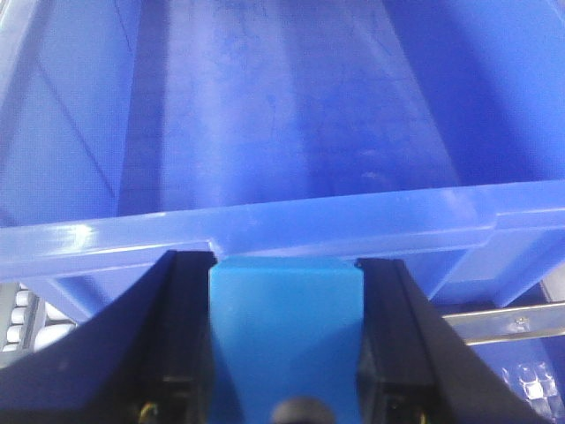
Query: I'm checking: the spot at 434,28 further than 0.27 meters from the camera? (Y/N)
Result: Y
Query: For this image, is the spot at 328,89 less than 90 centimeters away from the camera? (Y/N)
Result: Y
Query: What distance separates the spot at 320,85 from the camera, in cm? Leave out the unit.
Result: 47.0
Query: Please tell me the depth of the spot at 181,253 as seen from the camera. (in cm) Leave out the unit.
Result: 11.0
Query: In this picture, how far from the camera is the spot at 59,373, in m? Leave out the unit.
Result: 0.064
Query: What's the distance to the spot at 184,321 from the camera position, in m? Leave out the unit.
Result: 0.086
